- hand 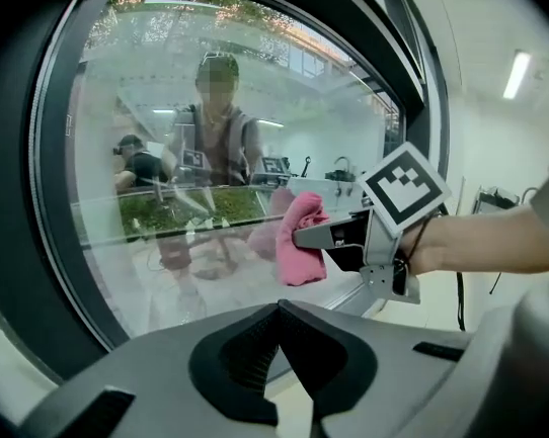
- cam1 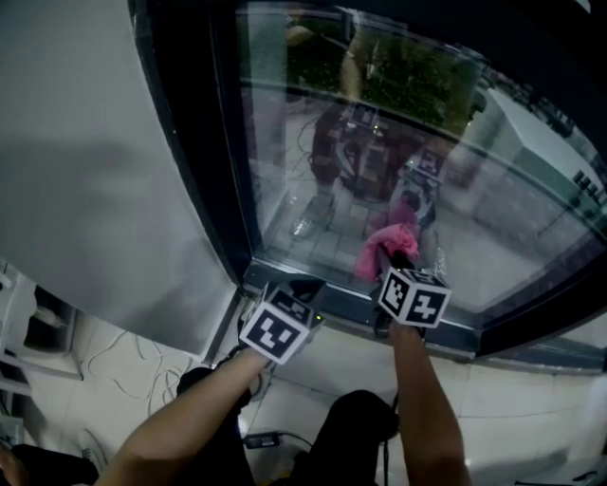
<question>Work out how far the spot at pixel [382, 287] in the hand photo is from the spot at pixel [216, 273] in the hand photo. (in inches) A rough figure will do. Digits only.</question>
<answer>35</answer>
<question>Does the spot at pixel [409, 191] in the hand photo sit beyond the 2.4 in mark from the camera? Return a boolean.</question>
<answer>True</answer>
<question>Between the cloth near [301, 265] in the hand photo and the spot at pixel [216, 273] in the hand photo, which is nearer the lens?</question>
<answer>cloth near [301, 265] in the hand photo</answer>
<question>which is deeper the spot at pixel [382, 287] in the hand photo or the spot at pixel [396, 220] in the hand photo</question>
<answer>spot at pixel [382, 287] in the hand photo</answer>
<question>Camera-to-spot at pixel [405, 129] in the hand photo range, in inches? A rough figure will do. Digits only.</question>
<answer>17</answer>
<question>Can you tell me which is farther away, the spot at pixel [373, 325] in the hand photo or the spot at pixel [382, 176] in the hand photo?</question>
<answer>spot at pixel [382, 176] in the hand photo</answer>
